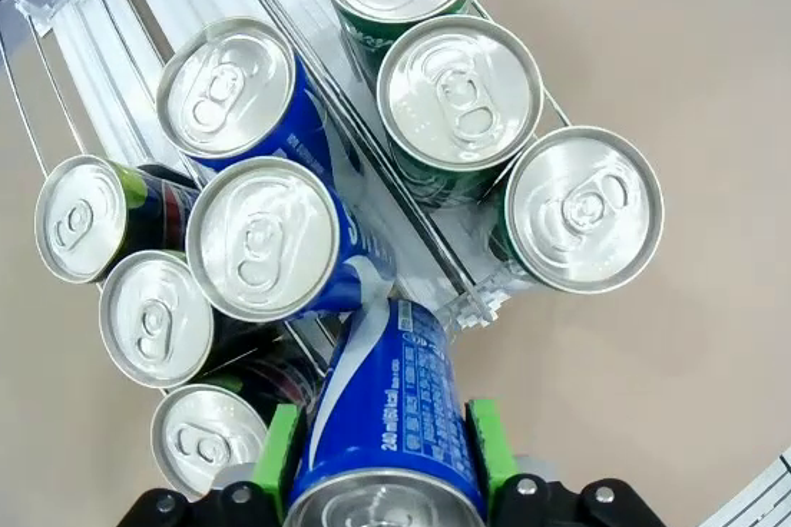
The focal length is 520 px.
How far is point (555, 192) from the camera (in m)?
0.150
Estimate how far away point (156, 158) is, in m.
0.305
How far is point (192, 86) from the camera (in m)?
0.161
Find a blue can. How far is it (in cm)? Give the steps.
Location: (275, 247)
Opposite edges: (278, 157), (298, 315)
Apparent span = sqrt((298 - 278)^2 + (315 - 157)^2) = 159 px
True span: about 4.9 cm
Distance from the camera = focal length * true span / apparent span = 520 * 4.9 / 159 = 16.0 cm
